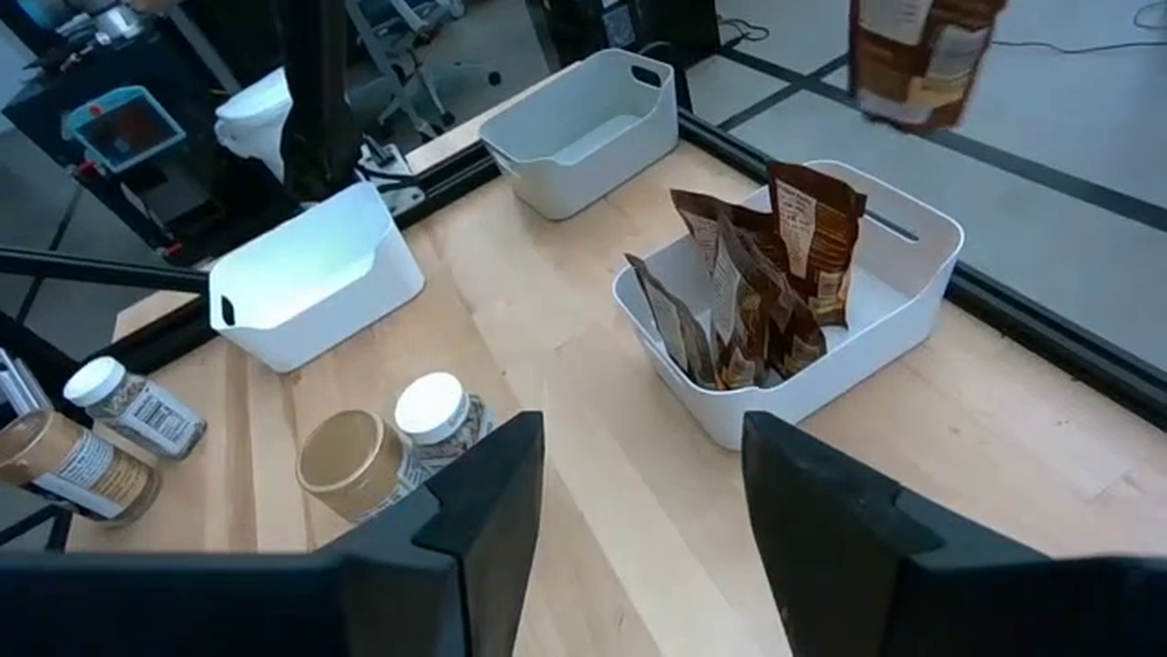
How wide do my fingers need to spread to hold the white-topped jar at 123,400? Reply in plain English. The width across the white-topped jar at 123,400 works out to 5.1 cm.
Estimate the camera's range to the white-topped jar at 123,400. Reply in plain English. Measured from the camera, the white-topped jar at 123,400 is 50.8 cm away.
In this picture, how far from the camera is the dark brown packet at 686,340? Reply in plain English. In camera coordinates, the dark brown packet at 686,340 has a depth of 35.1 cm.
